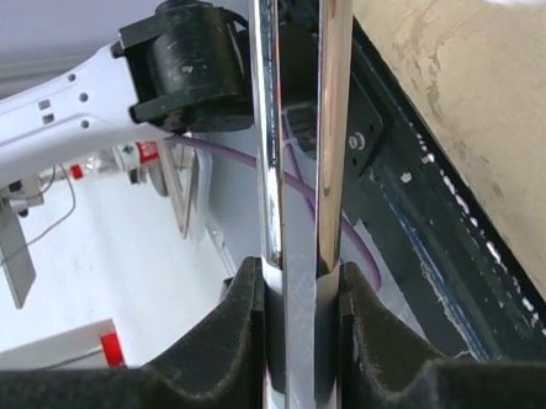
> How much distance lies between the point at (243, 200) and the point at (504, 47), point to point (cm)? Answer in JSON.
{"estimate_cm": 47.6}
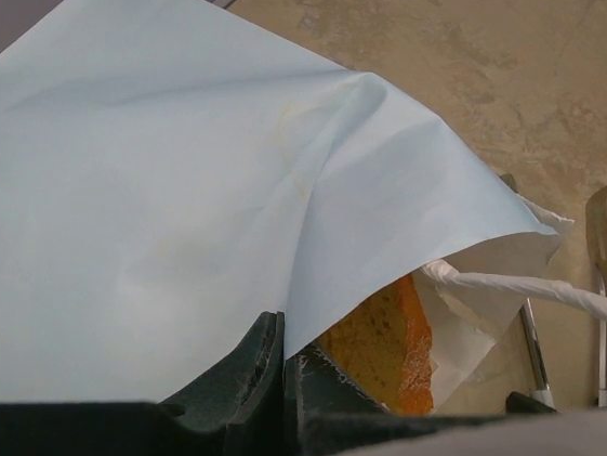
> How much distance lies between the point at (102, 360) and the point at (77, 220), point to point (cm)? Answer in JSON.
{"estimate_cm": 7.5}
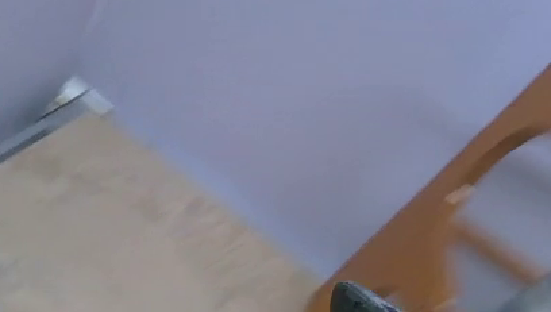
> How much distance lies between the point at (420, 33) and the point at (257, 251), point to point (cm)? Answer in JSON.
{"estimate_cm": 24.8}
